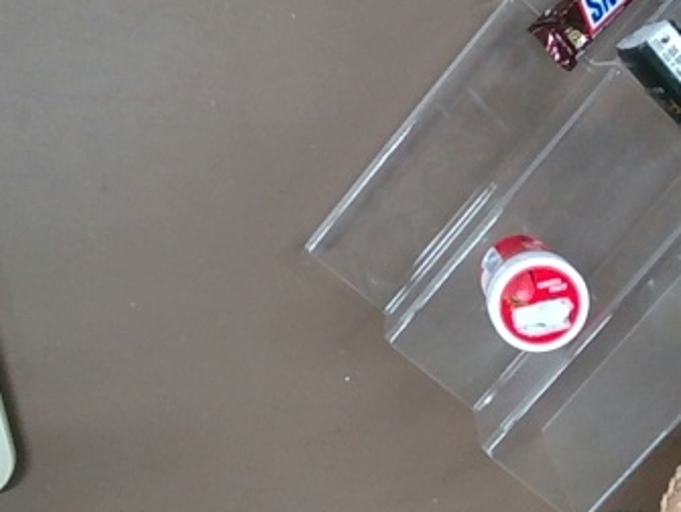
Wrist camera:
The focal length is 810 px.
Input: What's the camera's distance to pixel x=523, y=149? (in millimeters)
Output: 574 millimetres.
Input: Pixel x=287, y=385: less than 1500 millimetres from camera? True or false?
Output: True.
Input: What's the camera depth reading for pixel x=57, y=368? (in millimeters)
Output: 637 millimetres.
